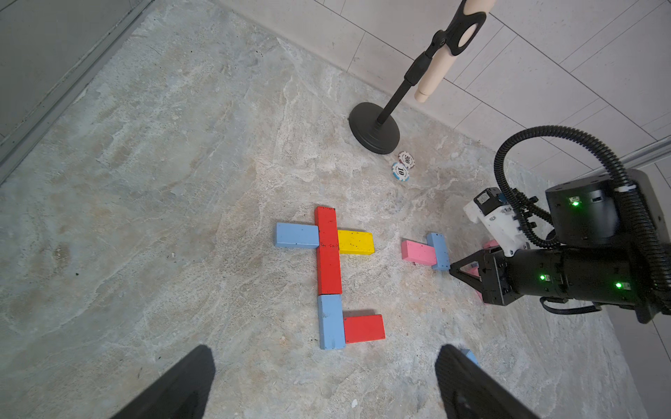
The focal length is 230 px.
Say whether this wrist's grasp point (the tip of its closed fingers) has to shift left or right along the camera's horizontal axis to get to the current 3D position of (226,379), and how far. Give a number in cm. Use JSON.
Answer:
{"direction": "left", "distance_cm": 10.3}

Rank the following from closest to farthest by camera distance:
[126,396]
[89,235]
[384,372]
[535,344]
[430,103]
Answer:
1. [126,396]
2. [89,235]
3. [384,372]
4. [535,344]
5. [430,103]

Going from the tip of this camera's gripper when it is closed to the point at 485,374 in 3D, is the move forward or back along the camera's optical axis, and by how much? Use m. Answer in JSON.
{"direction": "back", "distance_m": 0.022}

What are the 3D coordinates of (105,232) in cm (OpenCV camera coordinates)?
(-23.7, 1.3, 25.2)

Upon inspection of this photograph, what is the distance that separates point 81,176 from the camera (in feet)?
0.865

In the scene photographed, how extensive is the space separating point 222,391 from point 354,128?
425 millimetres

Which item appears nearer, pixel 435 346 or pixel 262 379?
pixel 262 379

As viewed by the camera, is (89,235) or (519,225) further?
(519,225)

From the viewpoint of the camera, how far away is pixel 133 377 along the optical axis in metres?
0.216

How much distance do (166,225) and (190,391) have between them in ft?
0.816

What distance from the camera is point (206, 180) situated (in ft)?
1.039

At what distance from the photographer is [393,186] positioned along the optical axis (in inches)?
17.54

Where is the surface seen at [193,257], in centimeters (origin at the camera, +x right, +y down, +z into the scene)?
(-15.5, 4.3, 27.5)

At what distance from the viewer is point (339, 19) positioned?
482mm

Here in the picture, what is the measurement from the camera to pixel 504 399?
0.064 meters

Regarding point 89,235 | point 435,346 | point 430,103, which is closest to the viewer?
point 89,235

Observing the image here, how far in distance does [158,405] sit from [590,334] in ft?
2.621

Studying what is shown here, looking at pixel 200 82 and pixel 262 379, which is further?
pixel 200 82

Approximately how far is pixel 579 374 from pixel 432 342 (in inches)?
14.43

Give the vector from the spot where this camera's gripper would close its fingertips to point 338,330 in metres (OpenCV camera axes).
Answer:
(0.016, 0.080, 0.197)

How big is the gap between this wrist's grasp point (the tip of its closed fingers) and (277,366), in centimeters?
20.7

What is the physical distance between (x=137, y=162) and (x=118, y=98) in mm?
100

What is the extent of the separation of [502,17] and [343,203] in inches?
17.99

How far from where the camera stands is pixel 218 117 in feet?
1.188

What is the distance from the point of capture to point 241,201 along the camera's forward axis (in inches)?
12.72

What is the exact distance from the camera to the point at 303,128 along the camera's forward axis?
0.417 m

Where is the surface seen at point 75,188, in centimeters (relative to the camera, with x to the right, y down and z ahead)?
(-27.4, -3.2, 25.7)
